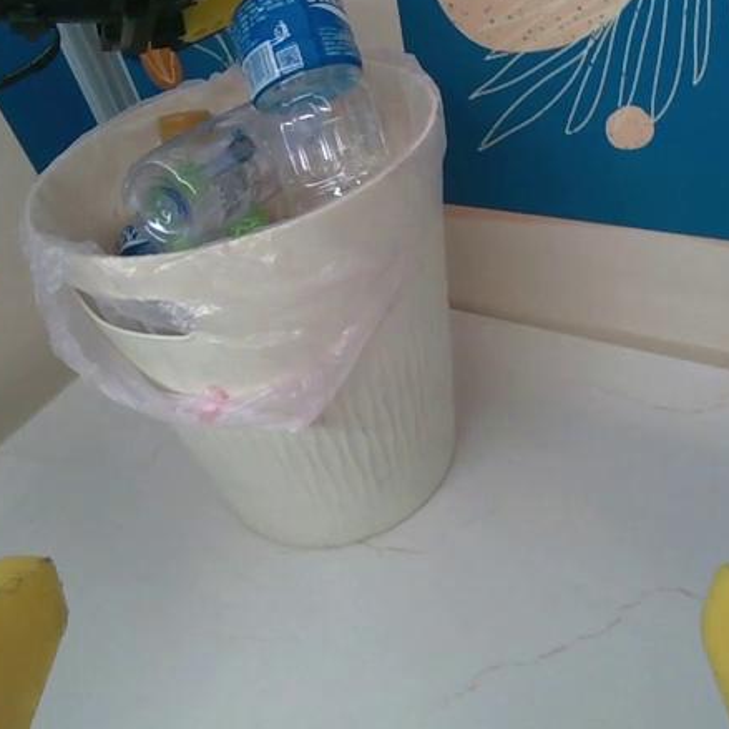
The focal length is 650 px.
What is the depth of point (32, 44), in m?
0.684
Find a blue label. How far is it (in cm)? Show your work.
Position in the image: (293, 29)
Edges: (237, 50), (346, 14)
Span in the image = sqrt((346 - 237)^2 + (50 - 14)^2) = 115 px
True span: about 6.0 cm
Depth = focal length * true span / span in the image = 650 * 6.0 / 115 = 33.9 cm
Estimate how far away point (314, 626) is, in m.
0.479
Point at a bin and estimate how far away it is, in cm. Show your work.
Position in the image: (303, 386)
Edges: (44, 310), (448, 296)
Span in the image = sqrt((448 - 44)^2 + (310 - 296)^2) = 404 px
True span: about 24.7 cm
Depth = focal length * true span / span in the image = 650 * 24.7 / 404 = 39.7 cm
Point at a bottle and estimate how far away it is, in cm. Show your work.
Position in the image: (303, 68)
Edges: (255, 106), (363, 72)
Span in the image = sqrt((363 - 255)^2 + (106 - 72)^2) = 113 px
True span: about 6.2 cm
Depth = focal length * true span / span in the image = 650 * 6.2 / 113 = 35.7 cm
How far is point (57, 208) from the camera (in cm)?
42.3
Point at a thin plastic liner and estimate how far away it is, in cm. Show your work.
Position in the image: (244, 331)
Edges: (36, 283), (420, 229)
Span in the image = sqrt((420 - 36)^2 + (283 - 229)^2) = 388 px
True span: about 21.3 cm
Depth = focal length * true span / span in the image = 650 * 21.3 / 388 = 35.7 cm
